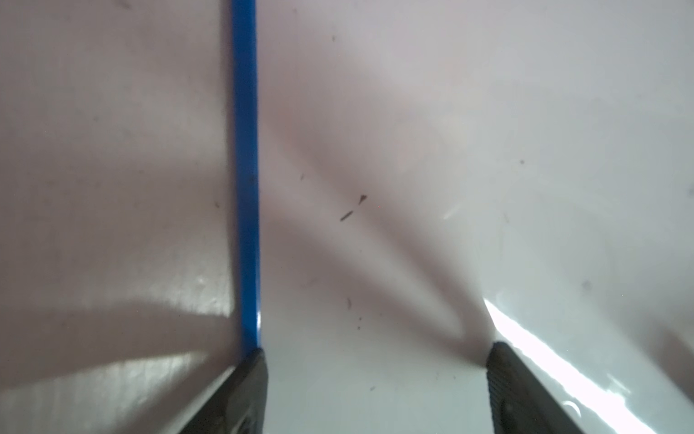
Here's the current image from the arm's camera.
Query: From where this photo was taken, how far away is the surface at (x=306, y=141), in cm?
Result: 8.6
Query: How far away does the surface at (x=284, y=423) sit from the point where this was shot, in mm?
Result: 108
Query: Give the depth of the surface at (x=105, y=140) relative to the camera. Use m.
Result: 0.065
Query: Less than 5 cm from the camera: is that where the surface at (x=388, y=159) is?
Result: No
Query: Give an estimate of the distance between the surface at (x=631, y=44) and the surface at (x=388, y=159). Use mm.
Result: 69
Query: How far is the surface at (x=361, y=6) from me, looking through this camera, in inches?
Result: 3.0
